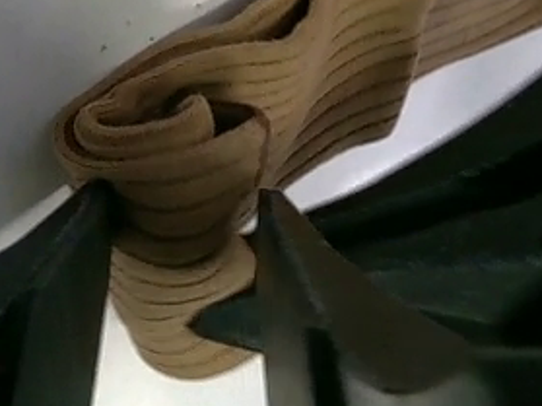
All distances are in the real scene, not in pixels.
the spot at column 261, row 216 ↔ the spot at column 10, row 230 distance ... 0.053 m
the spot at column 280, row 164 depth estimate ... 0.198 m
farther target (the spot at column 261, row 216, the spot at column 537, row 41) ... the spot at column 537, row 41
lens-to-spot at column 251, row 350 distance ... 0.180 m
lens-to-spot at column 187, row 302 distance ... 0.168 m
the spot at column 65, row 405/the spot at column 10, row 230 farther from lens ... the spot at column 10, row 230
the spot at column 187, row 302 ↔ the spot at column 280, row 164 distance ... 0.049 m
